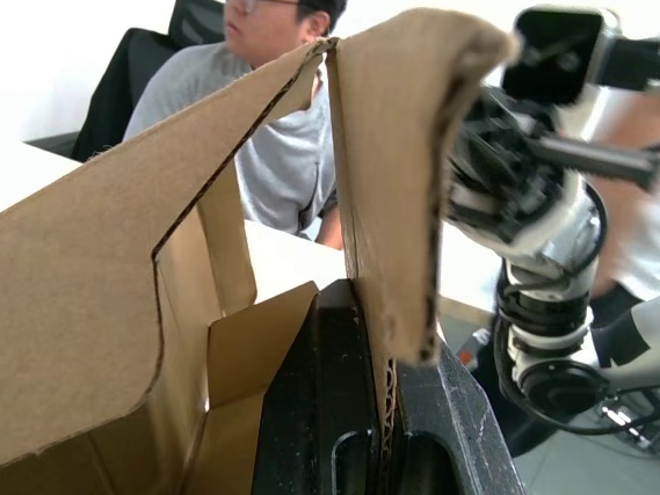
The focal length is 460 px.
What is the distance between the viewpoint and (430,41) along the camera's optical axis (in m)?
0.058

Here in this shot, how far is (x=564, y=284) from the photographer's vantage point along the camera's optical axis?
0.961ft

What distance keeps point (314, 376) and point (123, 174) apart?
0.130ft

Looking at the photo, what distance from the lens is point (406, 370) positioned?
0.216 ft

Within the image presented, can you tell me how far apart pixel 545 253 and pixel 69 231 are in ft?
0.843

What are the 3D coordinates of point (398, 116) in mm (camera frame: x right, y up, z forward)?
(9, 18, 62)

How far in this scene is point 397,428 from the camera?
0.060 metres

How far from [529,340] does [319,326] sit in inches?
11.84

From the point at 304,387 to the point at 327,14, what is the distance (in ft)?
2.971

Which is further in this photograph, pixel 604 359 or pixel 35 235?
pixel 604 359

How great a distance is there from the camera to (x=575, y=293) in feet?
0.981

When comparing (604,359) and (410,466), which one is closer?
(410,466)

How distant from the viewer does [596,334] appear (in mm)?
387

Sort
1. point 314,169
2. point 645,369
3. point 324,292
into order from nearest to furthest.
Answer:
point 324,292, point 645,369, point 314,169

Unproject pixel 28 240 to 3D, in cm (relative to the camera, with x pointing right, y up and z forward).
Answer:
(-4.2, 0.1, 6.2)

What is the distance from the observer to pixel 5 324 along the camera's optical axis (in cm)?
5.8

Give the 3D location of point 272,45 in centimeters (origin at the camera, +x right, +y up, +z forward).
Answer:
(-10.9, 37.6, 85.2)

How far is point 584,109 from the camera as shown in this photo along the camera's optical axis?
0.661 feet

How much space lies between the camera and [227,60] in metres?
0.871

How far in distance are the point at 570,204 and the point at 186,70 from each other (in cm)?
83.3

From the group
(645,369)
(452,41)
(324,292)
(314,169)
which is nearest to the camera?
(452,41)
